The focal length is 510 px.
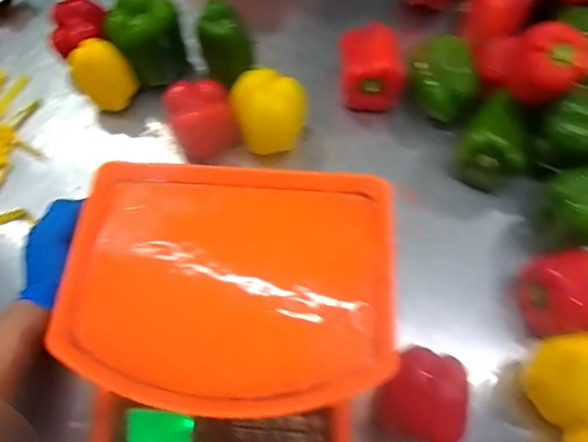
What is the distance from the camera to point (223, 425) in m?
0.458

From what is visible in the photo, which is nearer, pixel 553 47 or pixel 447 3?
pixel 553 47

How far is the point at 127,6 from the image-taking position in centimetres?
61.9

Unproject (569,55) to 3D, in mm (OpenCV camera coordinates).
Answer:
(287, -174, 534)

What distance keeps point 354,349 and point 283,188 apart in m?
0.166

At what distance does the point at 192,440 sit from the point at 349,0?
659 mm

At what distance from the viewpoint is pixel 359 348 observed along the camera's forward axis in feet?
1.435

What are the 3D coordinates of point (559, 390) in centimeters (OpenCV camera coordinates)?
(24.1, 15.3, 48.1)

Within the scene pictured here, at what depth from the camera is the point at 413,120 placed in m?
0.679

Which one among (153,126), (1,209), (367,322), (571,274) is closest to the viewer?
(367,322)

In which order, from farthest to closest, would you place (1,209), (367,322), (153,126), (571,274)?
1. (153,126)
2. (1,209)
3. (571,274)
4. (367,322)

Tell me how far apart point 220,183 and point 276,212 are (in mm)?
62

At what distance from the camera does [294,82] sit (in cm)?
61.6

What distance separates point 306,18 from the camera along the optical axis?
2.640 feet

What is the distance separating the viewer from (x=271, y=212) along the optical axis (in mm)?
512

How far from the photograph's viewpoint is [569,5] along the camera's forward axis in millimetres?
656

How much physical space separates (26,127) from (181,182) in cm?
31.4

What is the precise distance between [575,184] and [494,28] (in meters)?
0.242

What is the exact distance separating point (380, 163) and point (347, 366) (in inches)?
12.84

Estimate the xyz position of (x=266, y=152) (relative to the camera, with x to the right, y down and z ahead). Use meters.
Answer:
(-0.036, -0.088, 0.646)

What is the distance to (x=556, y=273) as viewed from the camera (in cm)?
51.4

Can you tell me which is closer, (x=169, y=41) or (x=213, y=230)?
(x=213, y=230)

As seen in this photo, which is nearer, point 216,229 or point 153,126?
point 216,229
